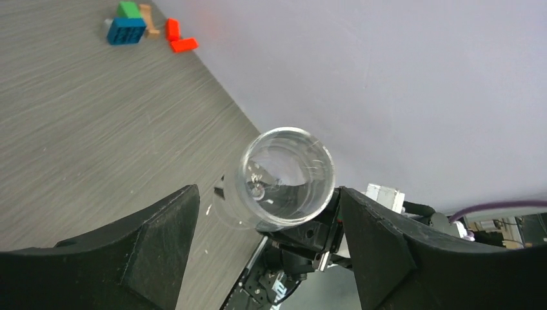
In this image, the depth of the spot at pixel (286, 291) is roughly 68.7 centimeters.
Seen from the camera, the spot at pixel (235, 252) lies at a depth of 63.5 centimeters.
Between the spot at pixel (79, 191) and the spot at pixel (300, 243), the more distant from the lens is the spot at pixel (79, 191).
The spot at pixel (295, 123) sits 77.7 centimeters from the camera.
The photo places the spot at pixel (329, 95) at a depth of 68.6 centimeters.
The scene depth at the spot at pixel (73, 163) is 48.0 centimeters.
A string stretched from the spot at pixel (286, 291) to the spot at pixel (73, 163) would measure 53.9 centimeters.
